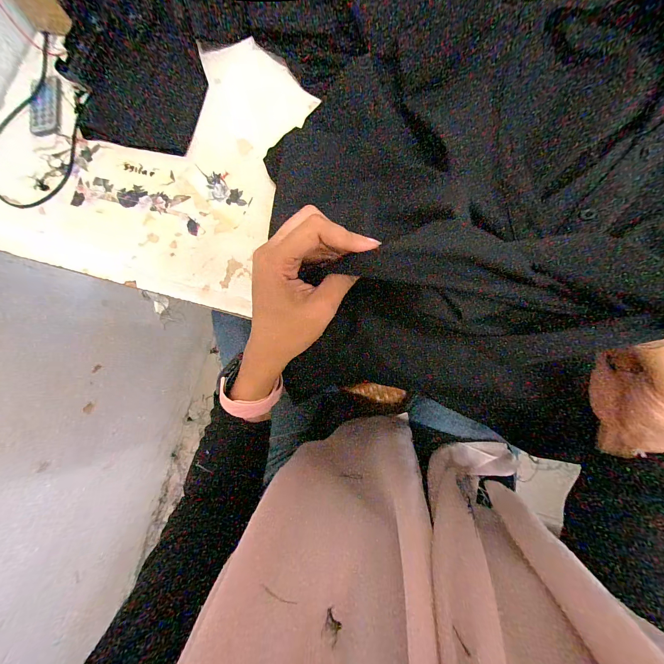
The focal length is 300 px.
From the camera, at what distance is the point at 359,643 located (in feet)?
0.47

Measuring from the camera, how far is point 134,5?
1.266ft

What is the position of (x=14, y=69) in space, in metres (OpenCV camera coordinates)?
(-0.427, -0.352, 0.403)

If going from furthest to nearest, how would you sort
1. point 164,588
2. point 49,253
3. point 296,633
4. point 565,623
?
1. point 49,253
2. point 164,588
3. point 565,623
4. point 296,633

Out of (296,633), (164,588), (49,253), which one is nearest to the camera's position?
(296,633)

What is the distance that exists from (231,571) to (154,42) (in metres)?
0.58

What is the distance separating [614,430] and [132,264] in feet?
1.64

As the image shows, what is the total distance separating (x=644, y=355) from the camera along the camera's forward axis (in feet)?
0.62

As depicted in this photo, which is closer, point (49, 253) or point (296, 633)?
point (296, 633)

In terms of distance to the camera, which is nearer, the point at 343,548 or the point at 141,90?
the point at 343,548

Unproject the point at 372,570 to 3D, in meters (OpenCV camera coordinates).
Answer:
(0.024, 0.140, 0.176)

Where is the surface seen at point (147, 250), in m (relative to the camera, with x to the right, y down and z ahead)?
(-0.223, -0.099, 0.362)

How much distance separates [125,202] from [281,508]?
1.289 ft

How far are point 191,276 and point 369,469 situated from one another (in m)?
0.29

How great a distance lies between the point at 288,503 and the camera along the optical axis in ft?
0.74

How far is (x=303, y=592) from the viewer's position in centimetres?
16.1

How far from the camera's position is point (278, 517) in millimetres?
210

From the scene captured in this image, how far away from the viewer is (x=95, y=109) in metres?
0.38

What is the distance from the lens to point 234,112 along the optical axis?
0.38 m

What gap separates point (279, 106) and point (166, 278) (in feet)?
0.84

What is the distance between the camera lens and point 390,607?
0.16 meters

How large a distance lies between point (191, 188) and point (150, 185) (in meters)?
0.05

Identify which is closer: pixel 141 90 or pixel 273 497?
pixel 273 497
